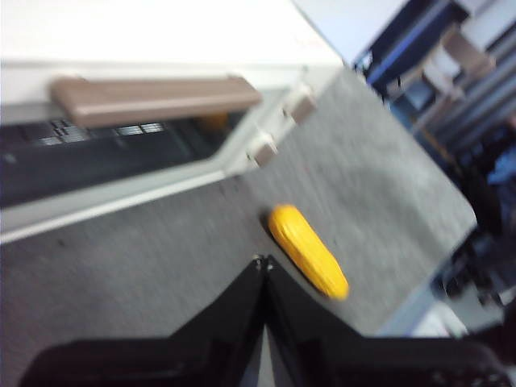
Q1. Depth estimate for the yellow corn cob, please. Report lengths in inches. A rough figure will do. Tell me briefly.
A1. Maybe 18 inches.

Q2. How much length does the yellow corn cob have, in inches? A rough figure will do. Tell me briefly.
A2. 5 inches.

